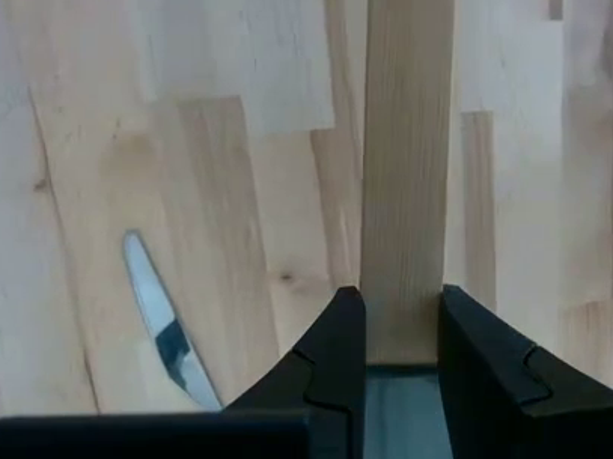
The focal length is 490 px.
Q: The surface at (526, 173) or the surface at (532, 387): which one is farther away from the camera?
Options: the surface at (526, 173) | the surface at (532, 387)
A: the surface at (526, 173)
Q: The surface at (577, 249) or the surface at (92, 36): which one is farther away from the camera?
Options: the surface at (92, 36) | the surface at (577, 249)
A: the surface at (577, 249)
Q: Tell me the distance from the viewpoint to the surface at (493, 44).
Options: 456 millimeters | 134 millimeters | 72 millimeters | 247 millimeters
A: 247 millimeters
